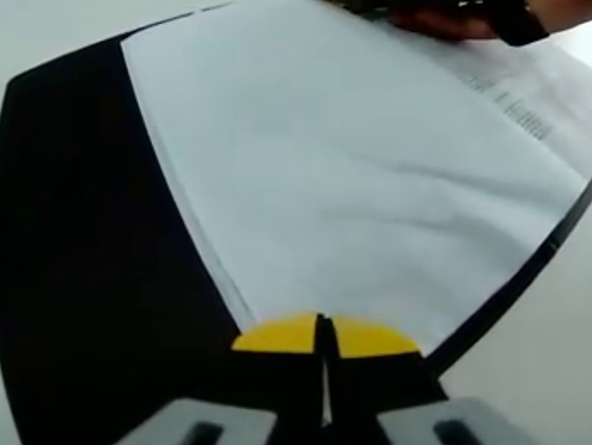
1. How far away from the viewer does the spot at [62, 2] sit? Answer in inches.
around 12.2 inches
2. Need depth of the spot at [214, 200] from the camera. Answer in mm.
around 159 millimeters
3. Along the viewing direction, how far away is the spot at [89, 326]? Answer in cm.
around 12.4 centimeters
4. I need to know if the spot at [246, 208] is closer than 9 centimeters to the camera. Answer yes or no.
no
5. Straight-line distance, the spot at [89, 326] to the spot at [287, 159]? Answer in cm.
around 12.0 centimeters
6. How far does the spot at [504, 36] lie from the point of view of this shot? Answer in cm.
around 19.5 centimeters
